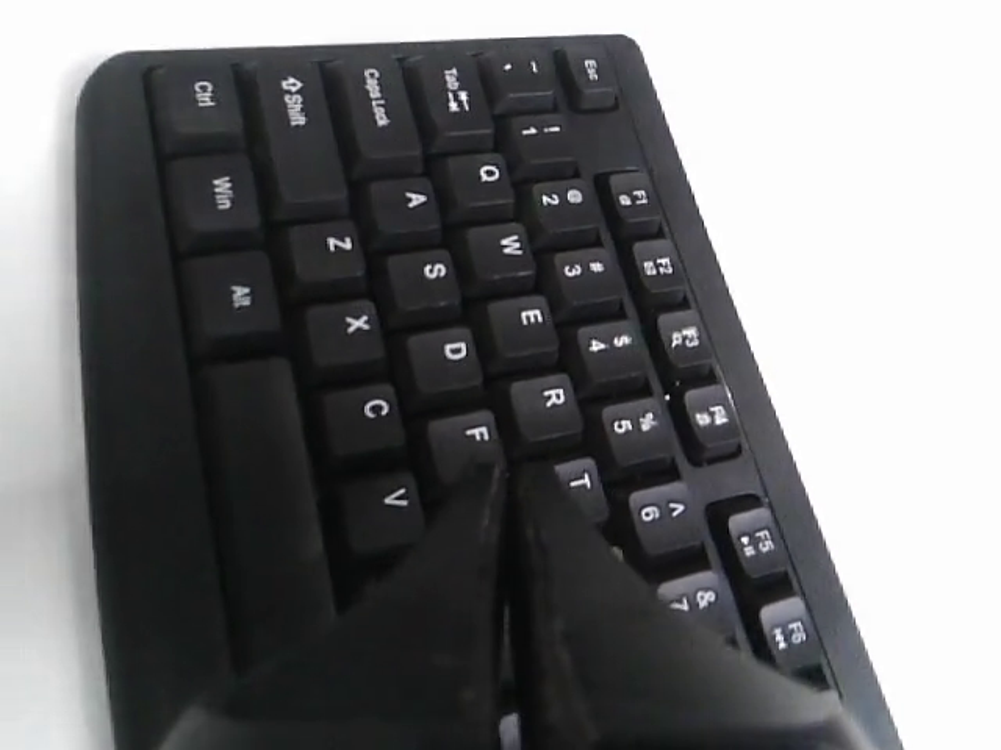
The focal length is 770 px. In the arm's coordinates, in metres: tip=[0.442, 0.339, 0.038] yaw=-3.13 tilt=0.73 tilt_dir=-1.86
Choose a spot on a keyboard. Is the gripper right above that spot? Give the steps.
Keyboard: at (380, 266)
Where the gripper would land: (460, 569)
Offset right in the picture ≈ -0.018 m
Offset up in the picture ≈ 0.063 m
Picture right, in the arm's axes = (cos(yaw), sin(yaw)) = (cos(-3.13), sin(-3.13)) = (-1.000, -0.012)
Picture up, in the arm's axes = (-sin(yaw), cos(yaw)) = (0.012, -1.000)
Move = offset right · picture right + offset up · picture up = -0.018 · (-1.000, -0.012) + 0.063 · (0.012, -1.000) = (0.019, -0.063) m
Goal = tip + move = (0.442, 0.339) + (0.019, -0.063) = (0.461, 0.276) m
Length of the move = √(0.019² + (-0.063)²) = 0.066 m
Lined up (within 0.02 m)? 0.066 ≥ 0.02, so no
